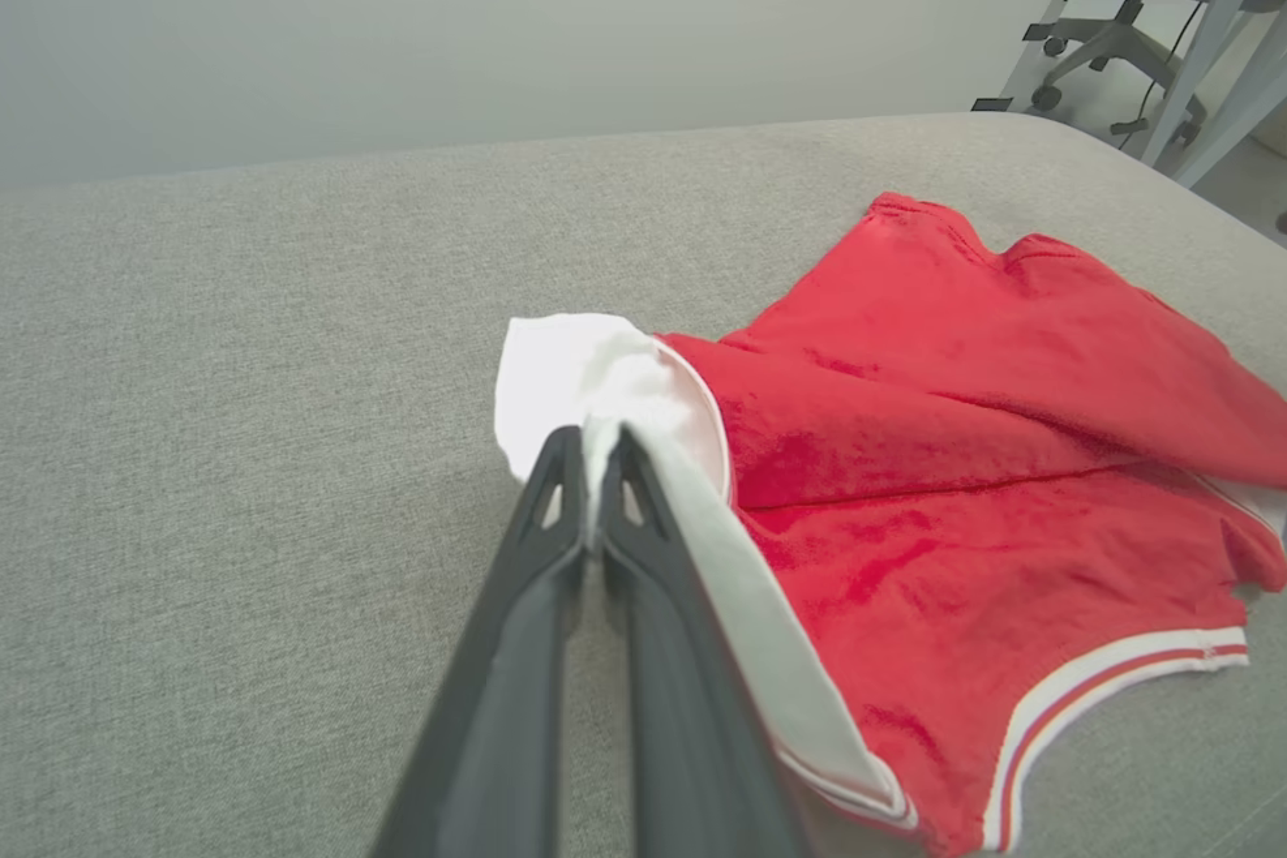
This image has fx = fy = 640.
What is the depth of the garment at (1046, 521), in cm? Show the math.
True span ≈ 22.2 cm
Edge pixels: (833, 251), (1166, 673)
Apparent span = √((1166 - 833)² + (673 - 251)²) = 538 px
Distance = focal length · true span / apparent span = 640 · 22.2 / 538 = 26.4 cm
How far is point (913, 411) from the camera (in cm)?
23.1
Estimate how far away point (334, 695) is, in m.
0.18
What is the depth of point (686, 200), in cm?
37.7
